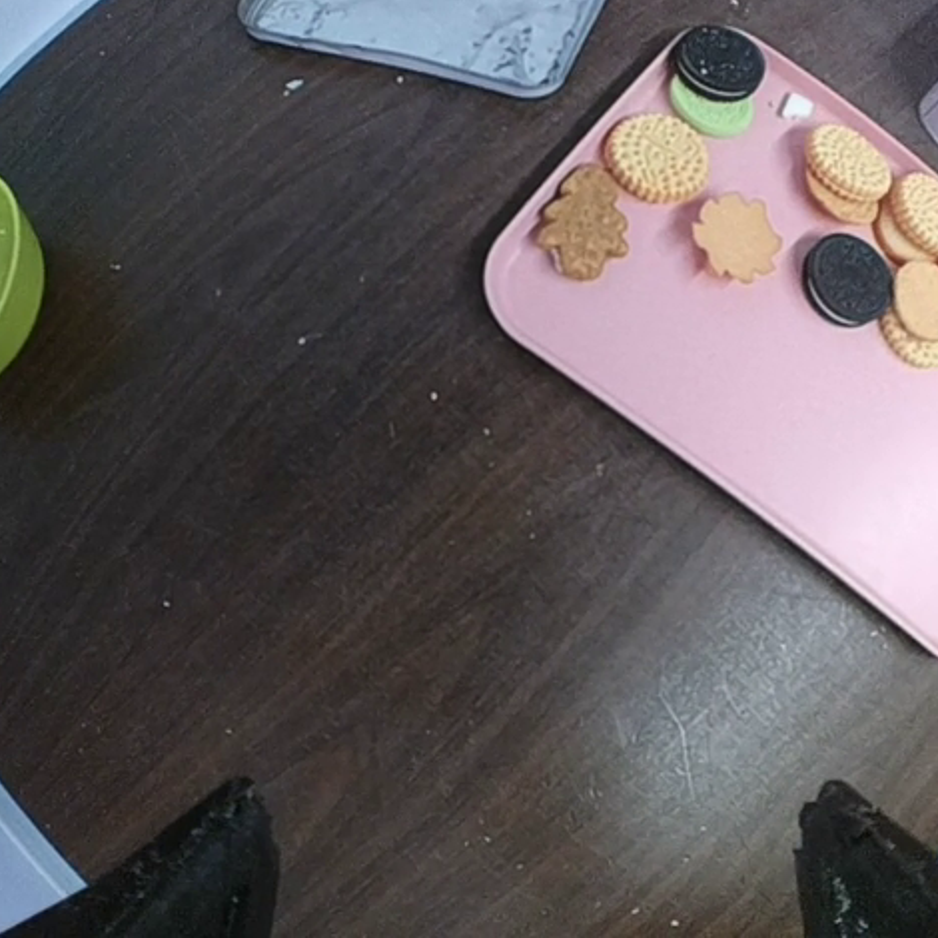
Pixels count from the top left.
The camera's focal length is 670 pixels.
If the pale green round were pushed a little toward the right edge of the frame, would it get farther from the centre?
(A) no
(B) yes
B
Spin the picture a full turn in its own plane. Which side of the pale green round is the cookies on then, left or right?
(A) left
(B) right
B
If the camera image were accidentally flipped horizontally twice, which side of the gripper would the cookies be on, left or right?
(A) left
(B) right
B
A horizontal line sweeps down the photo from the top edge. Which of the pale green round or the cookies does it touch first?
(A) the cookies
(B) the pale green round
B
